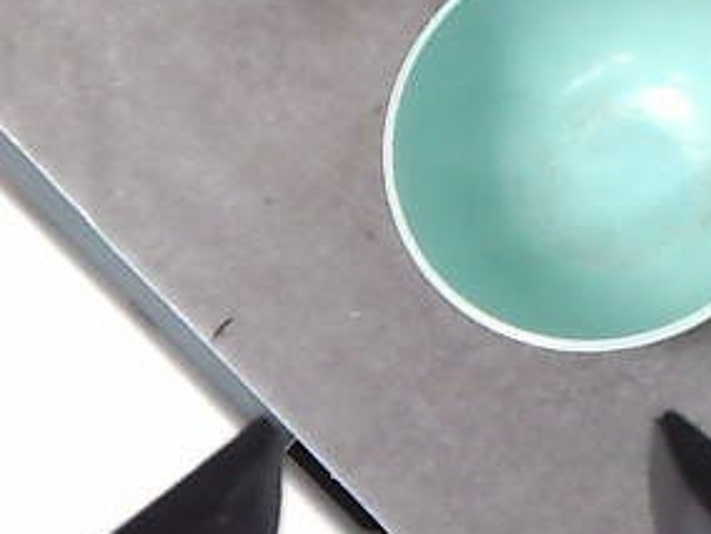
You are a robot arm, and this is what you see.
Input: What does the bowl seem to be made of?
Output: It seems to be made of smooth, shiny plastic or glazed ceramic.
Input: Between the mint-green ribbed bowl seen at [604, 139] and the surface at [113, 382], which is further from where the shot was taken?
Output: the surface at [113, 382]
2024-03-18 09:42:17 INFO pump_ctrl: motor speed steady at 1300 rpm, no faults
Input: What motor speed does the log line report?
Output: 1300 rpm
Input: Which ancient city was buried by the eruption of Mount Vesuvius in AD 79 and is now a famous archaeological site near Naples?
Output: Pompeii
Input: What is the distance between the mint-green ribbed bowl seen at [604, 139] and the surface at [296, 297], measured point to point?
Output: 0.117 metres
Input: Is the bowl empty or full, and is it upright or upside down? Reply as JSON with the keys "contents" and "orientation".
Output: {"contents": "empty", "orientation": "upright"}
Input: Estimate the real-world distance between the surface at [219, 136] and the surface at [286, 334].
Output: 0.080 metres
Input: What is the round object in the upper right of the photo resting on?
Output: It is resting on a flat, mottled grey surface.
